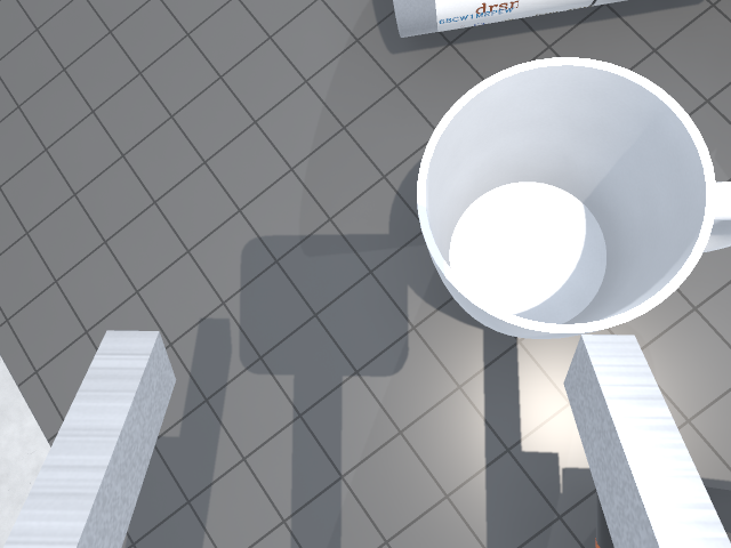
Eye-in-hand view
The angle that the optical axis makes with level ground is 76 degrees.
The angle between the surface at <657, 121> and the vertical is 0 degrees.
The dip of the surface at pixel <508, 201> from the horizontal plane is 0 degrees.
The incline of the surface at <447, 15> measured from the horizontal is 90 degrees.
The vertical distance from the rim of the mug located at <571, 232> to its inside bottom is 8.2 centimeters.
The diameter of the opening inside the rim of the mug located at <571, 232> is 6.7 centimeters.
